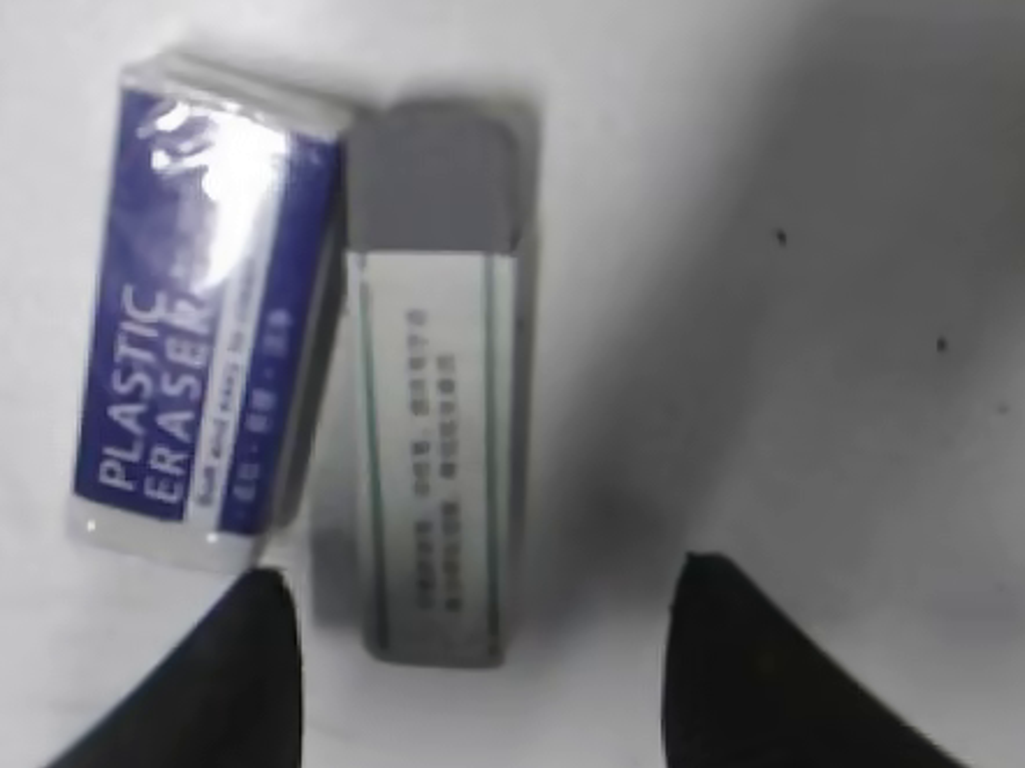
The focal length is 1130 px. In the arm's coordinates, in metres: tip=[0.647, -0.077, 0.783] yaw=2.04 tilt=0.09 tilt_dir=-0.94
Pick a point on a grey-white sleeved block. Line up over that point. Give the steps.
Grey-white sleeved block: at (439, 439)
Spot straight below the gripper: (485, 655)
Offset right in the picture ≈ -0.004 m
Offset up in the picture ≈ 0.029 m
Picture right, in the arm's axes = (cos(yaw), sin(yaw)) = (cos(2.04), sin(2.04)) = (-0.452, 0.892)
Picture up, in the arm's axes = (-sin(yaw), cos(yaw)) = (-0.892, -0.452)
Move = offset right * picture right + offset up * picture up = -0.004 * (-0.452, 0.892) + 0.029 * (-0.892, -0.452) = (-0.024, -0.017) m
New position = tip + move = (0.647, -0.077) + (-0.024, -0.017) = (0.623, -0.094) m
Length of the move = sqrt((-0.024)^2 + (-0.017)^2) = 0.029 m
Lined up before the move (within 0.02 m)? 0.029 >= 0.02, so no
